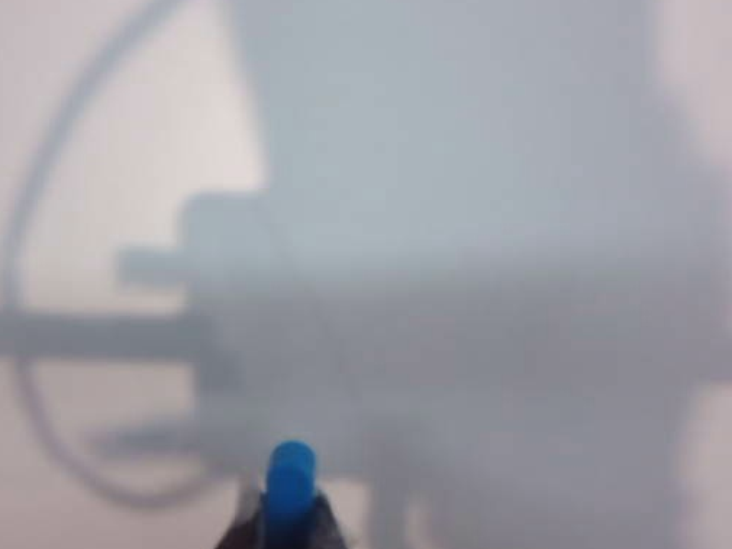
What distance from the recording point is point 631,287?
0.127 m

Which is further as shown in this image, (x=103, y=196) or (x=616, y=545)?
(x=616, y=545)

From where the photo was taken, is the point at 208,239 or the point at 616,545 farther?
the point at 616,545

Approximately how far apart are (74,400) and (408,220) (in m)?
0.080

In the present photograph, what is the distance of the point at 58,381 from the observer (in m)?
0.137

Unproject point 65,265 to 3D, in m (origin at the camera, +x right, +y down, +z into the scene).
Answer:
(-0.059, -0.002, 0.127)

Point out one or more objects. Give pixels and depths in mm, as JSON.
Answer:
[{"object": "light-blue bar magnet", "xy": [290, 478], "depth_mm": 93}]

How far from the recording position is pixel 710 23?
10.9 centimetres

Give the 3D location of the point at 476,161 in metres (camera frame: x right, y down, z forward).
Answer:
(0.020, -0.020, 0.118)

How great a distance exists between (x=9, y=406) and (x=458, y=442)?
0.096 meters

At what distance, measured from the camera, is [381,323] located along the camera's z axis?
0.430ft

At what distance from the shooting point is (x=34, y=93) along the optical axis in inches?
4.50

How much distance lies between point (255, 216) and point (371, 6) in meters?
0.043

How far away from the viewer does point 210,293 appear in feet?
0.424

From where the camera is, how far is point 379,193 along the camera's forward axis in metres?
0.121

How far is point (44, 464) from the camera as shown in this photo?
5.72 inches
